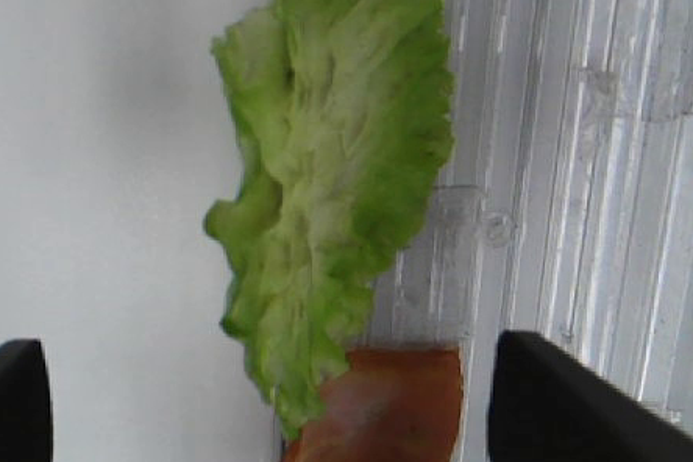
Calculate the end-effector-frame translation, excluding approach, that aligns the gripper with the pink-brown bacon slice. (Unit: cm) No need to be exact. 4 centimetres to the right, 8 centimetres down
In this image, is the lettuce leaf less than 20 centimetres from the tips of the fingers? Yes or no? yes
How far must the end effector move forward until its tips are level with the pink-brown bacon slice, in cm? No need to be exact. approximately 9 centimetres
